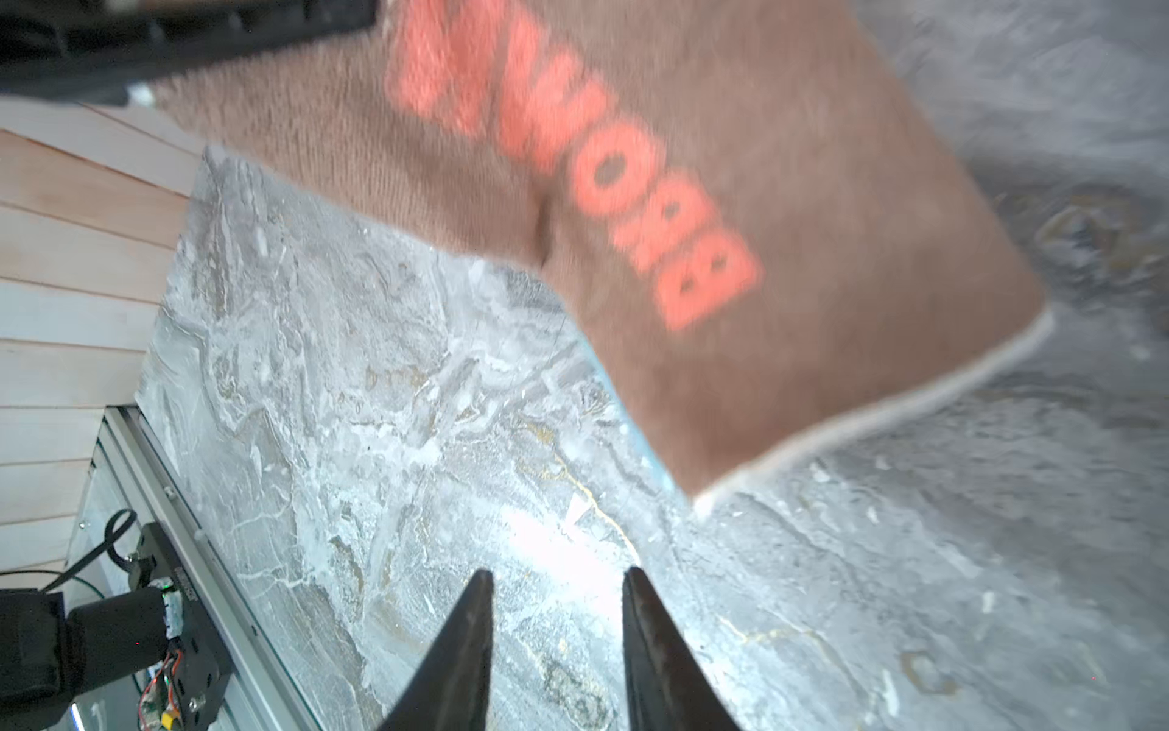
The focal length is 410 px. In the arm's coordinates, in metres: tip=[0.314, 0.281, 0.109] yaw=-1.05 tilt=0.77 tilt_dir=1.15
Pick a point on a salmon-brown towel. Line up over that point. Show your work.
Salmon-brown towel: at (691, 156)
Where the gripper would land: (664, 509)
Gap right in the picture ≈ 0.027 m
Gap up in the picture ≈ 0.119 m
Picture right, in the arm's axes = (cos(yaw), sin(yaw)) = (cos(-1.05), sin(-1.05)) = (0.498, -0.867)
Picture up, in the arm's axes = (-sin(yaw), cos(yaw)) = (0.867, 0.498)
Move = gap right · picture right + gap up · picture up = 0.027 · (0.498, -0.867) + 0.119 · (0.867, 0.498) = (0.117, 0.036) m
Goal = tip + move = (0.314, 0.281) + (0.117, 0.036) = (0.431, 0.317) m
Length of the move = √(0.117² + 0.036²) = 0.122 m
Lined up before the move (within 0.02 m)? 0.122 ≥ 0.02, so no
